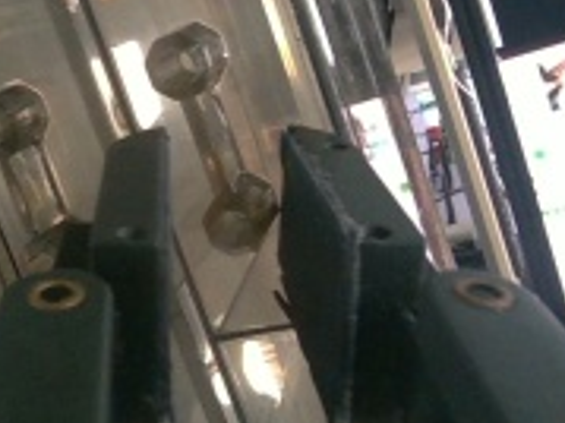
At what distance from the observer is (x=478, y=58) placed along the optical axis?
3.674ft

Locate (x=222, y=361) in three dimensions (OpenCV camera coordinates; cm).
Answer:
(-0.9, 2.2, 10.4)

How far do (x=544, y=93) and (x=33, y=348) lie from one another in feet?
5.85

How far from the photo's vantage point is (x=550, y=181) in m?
1.77

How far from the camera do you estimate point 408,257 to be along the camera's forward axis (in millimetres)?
79

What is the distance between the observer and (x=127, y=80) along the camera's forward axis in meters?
0.09

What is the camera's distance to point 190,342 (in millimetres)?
102

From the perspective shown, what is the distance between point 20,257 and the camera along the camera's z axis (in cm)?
10.0

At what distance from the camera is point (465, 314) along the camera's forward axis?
71 millimetres

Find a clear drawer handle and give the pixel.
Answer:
(209, 134)

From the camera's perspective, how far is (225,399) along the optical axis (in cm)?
10.8

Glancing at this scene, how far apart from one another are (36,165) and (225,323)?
36mm

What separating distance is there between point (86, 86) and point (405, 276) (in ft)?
0.16

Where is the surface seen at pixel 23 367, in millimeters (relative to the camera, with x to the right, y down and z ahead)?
(-23, 14, 59)

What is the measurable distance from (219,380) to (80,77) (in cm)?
5.0
